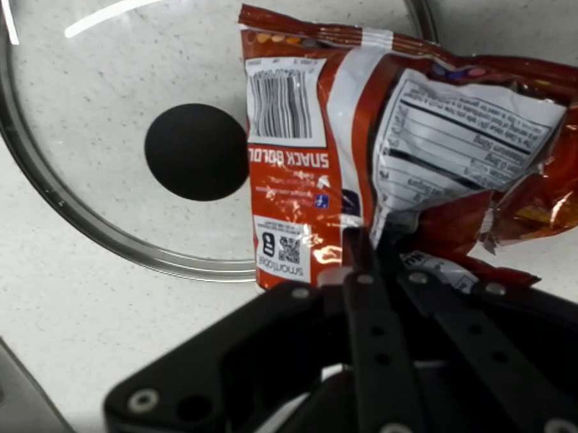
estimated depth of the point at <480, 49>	11in.
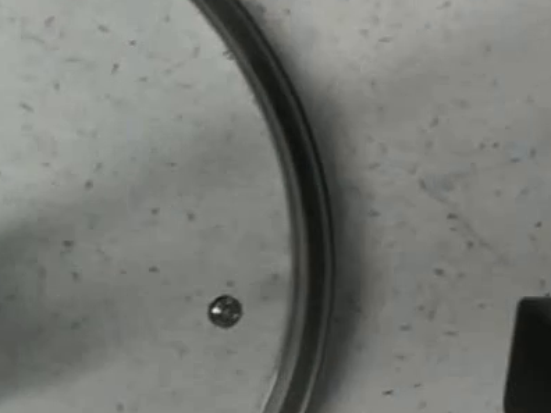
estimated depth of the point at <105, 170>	12in.
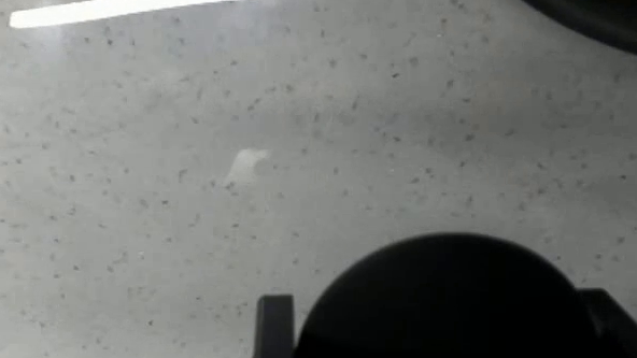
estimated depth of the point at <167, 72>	12in.
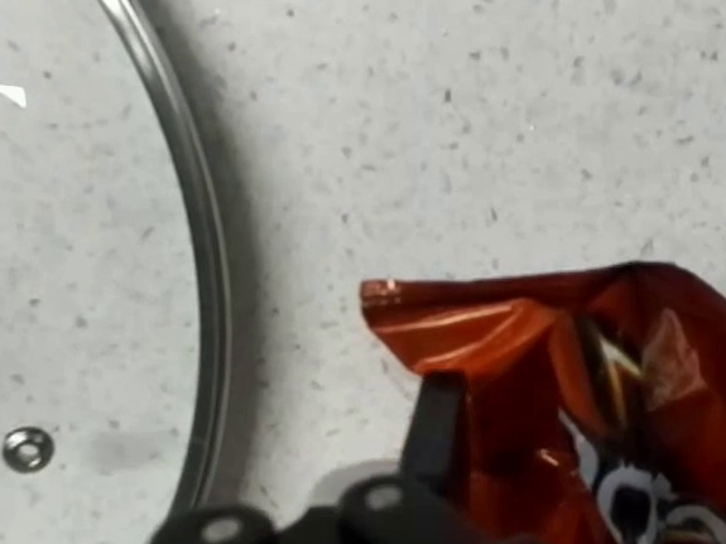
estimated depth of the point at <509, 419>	7in.
